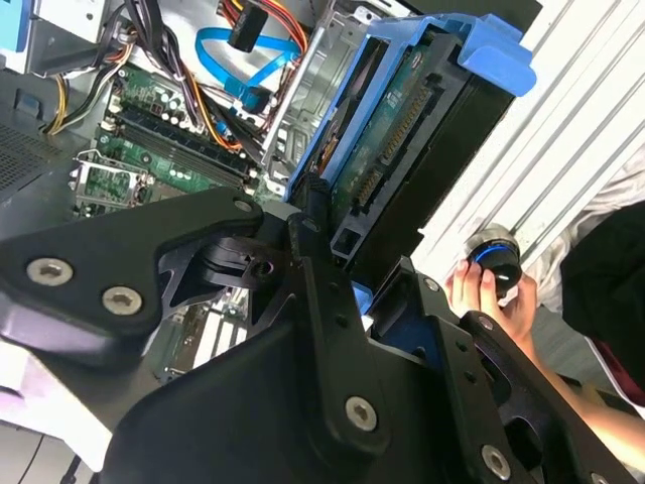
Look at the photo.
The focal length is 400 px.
Input: camera to the spot at pixel <509, 173> distance pls
In cm, please. Tell me briefly.
Output: 46.0 cm or so.
Input: i need the depth for the spot at pixel <391, 362>
In cm, please. Tell me briefly.
Output: Somewhere near 8.7 cm.
Input: Can you measure the spot at pixel <391, 362> to the spot at pixel <586, 450> in cm? Tell me briefly.
Output: Roughly 4.4 cm in a straight line.
Input: How far is the spot at pixel <205, 375> away from the spot at pixel <478, 263> in cm? Tell me briefly.
Output: About 46.2 cm, straight-line.
Input: Next, the distance between the spot at pixel <253, 417> and the spot at pixel <443, 389>. In cm, please. Tell me briefly.
Output: I get 4.0 cm.
Input: How much distance separates the camera from the spot at pixel <205, 375> in cm? Tell me briefly.
Output: Around 6.6 cm.
